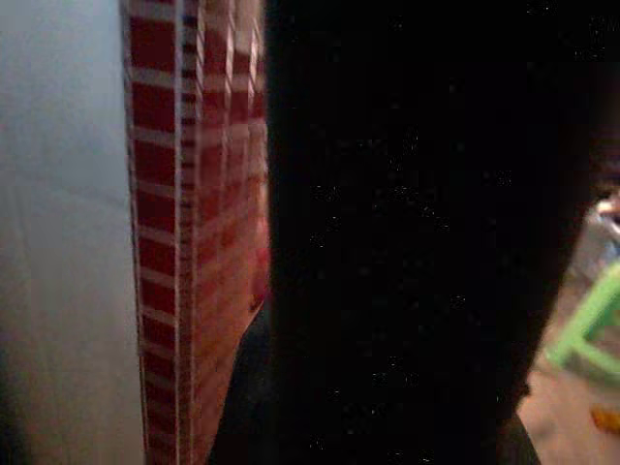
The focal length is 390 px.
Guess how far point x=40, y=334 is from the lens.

Approximately 54.6cm

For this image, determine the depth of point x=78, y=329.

Approximately 50.6cm

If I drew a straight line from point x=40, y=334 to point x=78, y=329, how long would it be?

Approximately 8.7cm

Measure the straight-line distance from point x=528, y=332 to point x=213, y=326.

Approximately 43.3cm

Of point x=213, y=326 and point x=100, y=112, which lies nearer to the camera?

Point x=100, y=112

